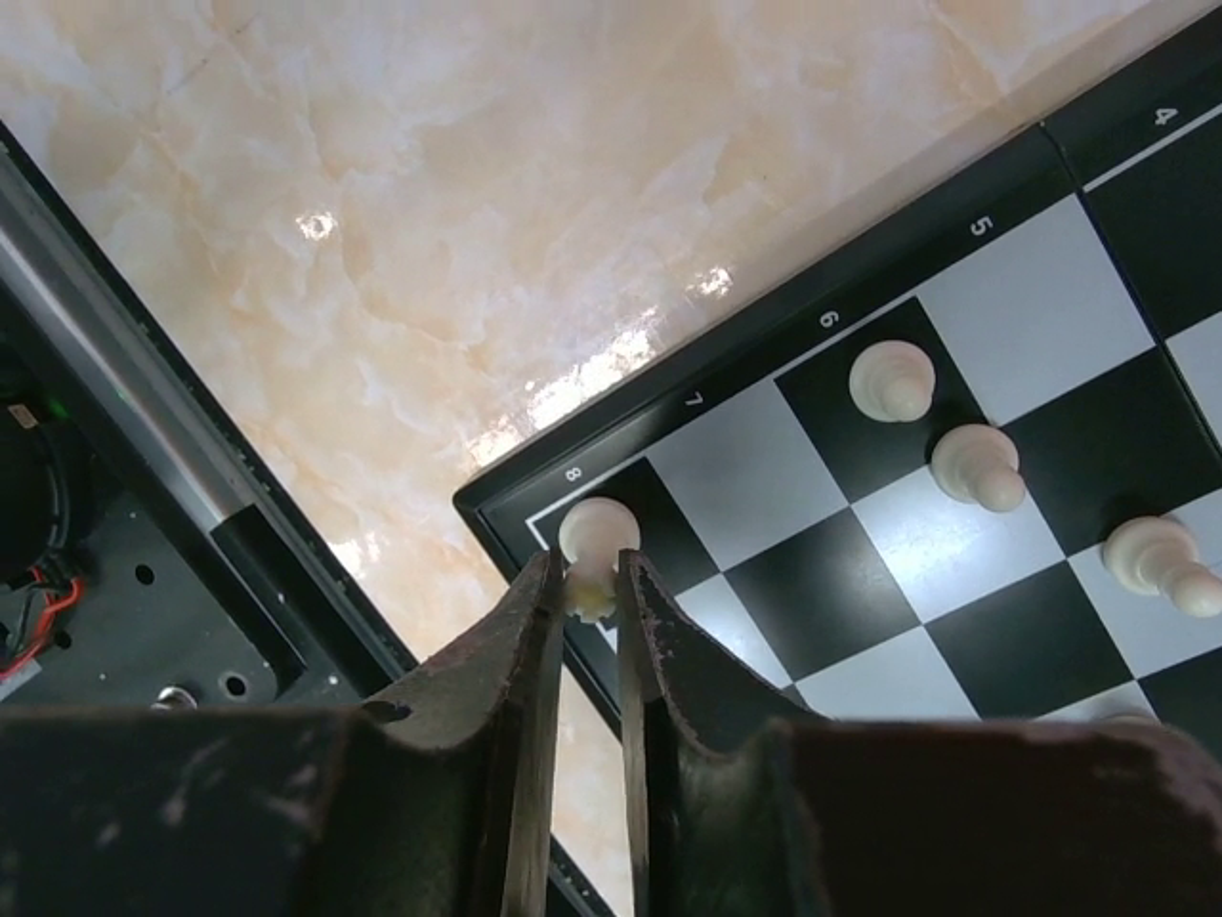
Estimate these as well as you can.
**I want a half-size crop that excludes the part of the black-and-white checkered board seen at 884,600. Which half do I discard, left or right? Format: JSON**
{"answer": "right"}

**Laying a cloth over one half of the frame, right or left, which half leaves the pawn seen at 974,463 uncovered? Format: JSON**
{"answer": "left"}

